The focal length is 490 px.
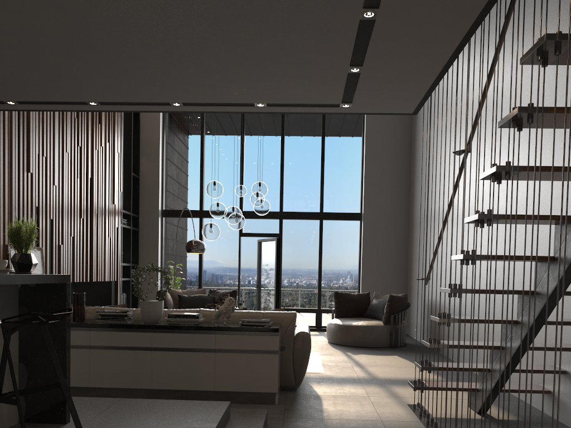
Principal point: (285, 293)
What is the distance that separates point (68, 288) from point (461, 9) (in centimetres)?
275

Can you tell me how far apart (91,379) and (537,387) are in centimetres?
403

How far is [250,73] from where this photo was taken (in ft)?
11.7

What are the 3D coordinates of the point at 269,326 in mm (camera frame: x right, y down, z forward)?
(-147, 303, 4499)

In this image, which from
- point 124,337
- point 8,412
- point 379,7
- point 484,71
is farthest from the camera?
point 484,71

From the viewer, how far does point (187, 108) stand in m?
4.38

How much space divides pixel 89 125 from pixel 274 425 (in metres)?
5.87

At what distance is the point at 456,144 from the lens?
7038 mm

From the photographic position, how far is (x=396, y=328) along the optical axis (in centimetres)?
812

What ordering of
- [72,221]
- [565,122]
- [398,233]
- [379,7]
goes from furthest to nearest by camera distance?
[398,233], [72,221], [379,7], [565,122]

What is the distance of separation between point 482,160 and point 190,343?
4204 millimetres

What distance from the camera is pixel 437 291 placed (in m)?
7.88

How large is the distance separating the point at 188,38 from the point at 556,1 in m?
3.37

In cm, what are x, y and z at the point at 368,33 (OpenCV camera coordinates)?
(50, -158, 296)

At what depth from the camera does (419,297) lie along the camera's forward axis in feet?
29.9

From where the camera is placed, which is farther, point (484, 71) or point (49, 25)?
point (484, 71)

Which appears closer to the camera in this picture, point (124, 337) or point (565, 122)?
point (565, 122)

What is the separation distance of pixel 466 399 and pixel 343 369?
1.74 metres

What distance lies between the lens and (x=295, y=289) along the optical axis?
34.5 feet

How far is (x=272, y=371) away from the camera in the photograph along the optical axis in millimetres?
4395

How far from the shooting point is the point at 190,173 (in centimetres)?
1051

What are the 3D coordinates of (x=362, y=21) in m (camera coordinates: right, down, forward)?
(0.45, -1.58, 2.83)

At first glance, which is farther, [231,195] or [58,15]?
[231,195]
